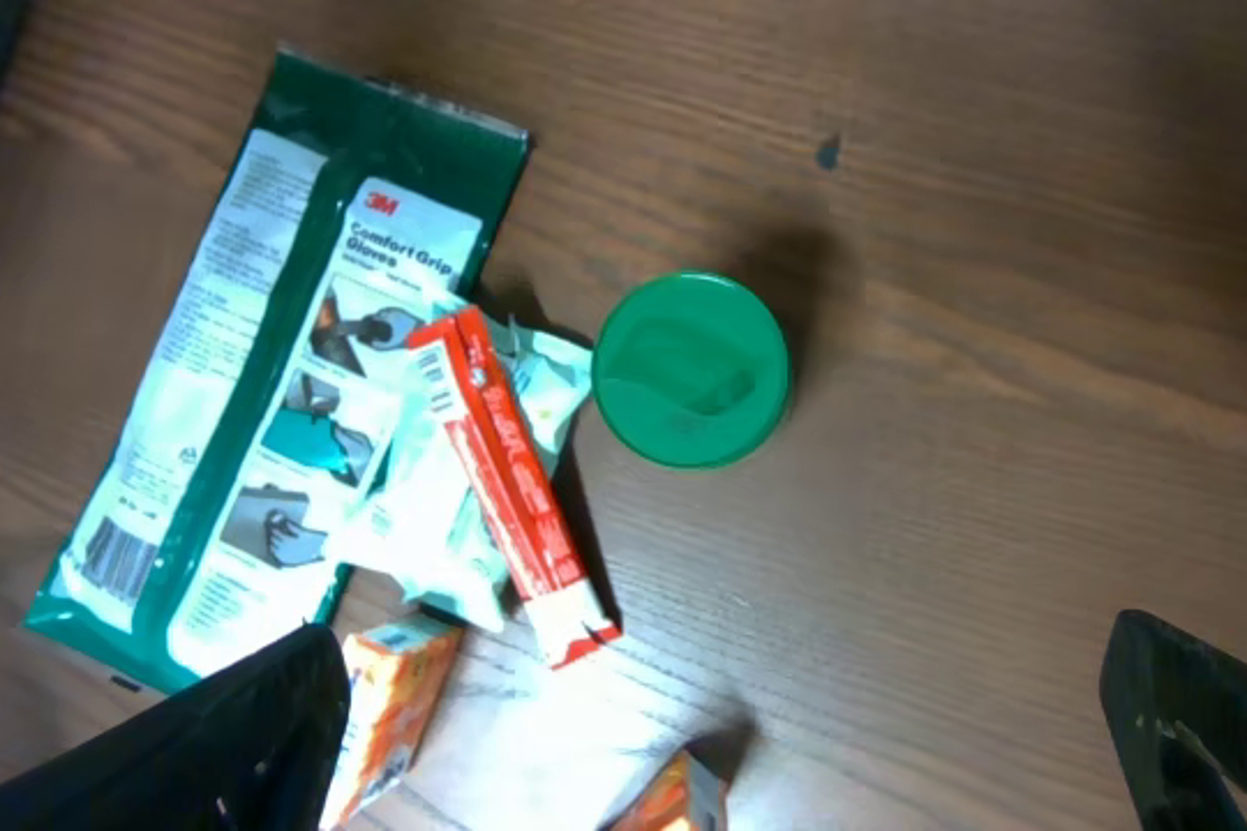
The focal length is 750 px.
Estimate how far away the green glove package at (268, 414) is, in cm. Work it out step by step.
Actual size ≈ 30.0 cm
Opposite edges: (147, 684), (412, 94)
Size in the image = √((412 − 147)² + (684 − 94)²) = 647 px
Depth = focal length × actual size ÷ size in the image = 750 × 30.0 ÷ 647 = 34.8 cm
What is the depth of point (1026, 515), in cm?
30.9
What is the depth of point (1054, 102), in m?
0.32
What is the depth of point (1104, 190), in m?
0.31
